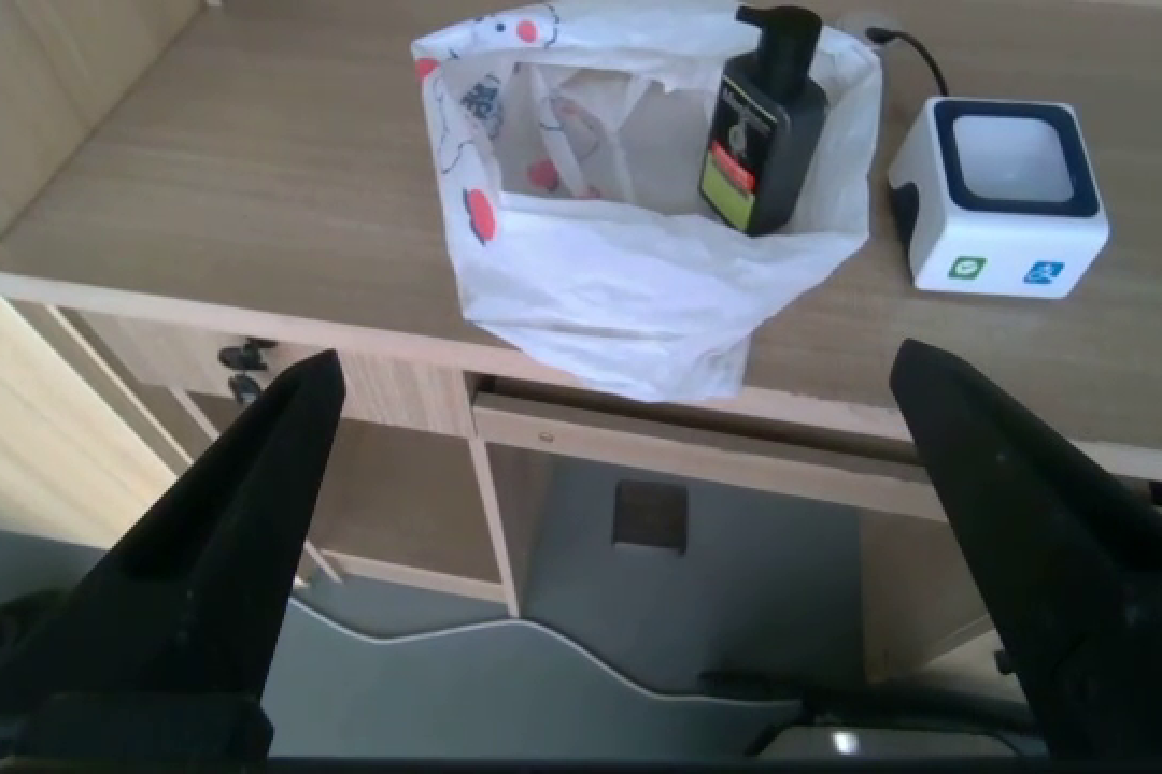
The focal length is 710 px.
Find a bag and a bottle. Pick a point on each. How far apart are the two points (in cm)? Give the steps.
Bag: pixel (614, 280), depth: about 35.3 cm
Bottle: pixel (771, 99), depth: about 39.8 cm
Gap across the image: about 14.6 cm
Depth gap = 39.8 - 35.3 = 4.5 cm
Straight-line distance = sqrt(gap across the image^2 + depth gap^2) = sqrt(14.6^2 + 4.5^2) = 15.3 cm
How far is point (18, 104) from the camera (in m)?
0.481
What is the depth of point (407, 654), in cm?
102.9
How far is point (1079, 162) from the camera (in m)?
0.426
